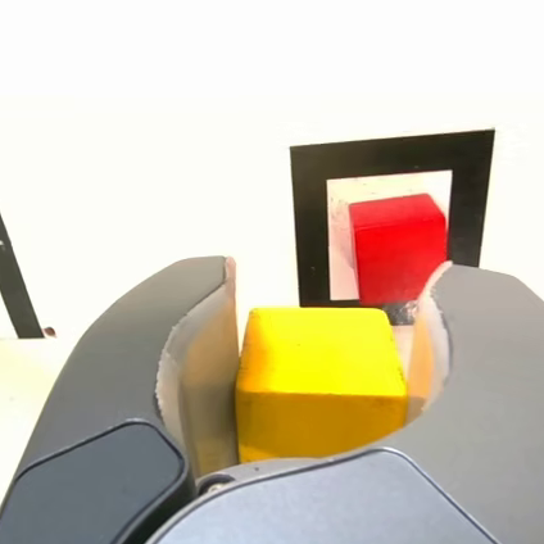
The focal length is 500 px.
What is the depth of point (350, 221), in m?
0.251
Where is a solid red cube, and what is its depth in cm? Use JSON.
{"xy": [399, 234], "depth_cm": 22.7}
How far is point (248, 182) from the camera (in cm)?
26.5
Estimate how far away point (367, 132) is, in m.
0.245
